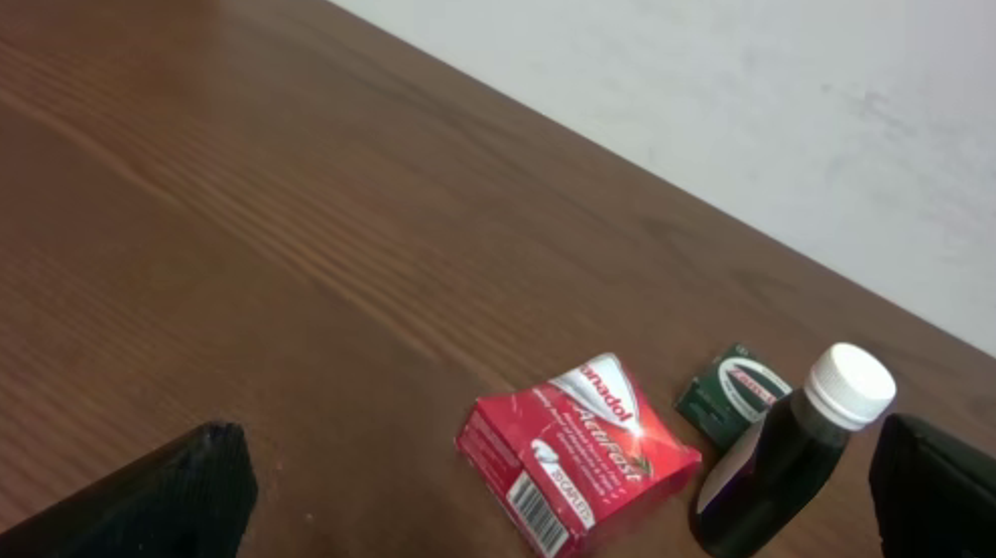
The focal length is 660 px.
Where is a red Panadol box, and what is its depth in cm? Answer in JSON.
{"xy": [567, 442], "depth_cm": 27.2}
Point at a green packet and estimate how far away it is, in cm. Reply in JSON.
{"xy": [736, 389], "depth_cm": 36.3}
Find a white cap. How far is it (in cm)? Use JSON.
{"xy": [849, 381], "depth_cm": 25.7}
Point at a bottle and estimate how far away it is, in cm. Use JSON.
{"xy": [773, 470], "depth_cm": 27.4}
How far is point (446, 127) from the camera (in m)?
0.552
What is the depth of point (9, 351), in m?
0.253
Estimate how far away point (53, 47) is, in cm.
43.3
